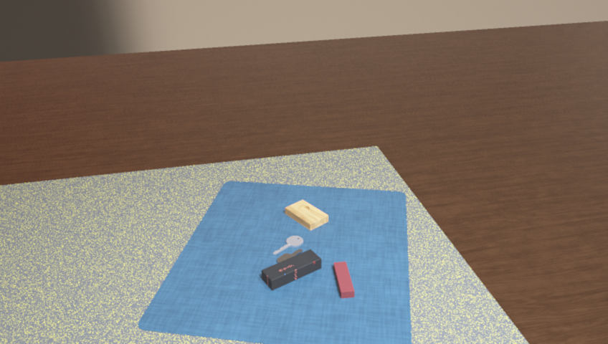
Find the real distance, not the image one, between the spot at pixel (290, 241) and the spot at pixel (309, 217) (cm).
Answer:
6 cm
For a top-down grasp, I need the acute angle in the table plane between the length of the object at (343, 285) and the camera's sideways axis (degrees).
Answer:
84°
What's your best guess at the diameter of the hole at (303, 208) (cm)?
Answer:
2 cm
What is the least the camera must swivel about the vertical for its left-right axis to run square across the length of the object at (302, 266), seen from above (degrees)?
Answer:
57°
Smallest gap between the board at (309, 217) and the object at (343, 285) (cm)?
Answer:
10 cm
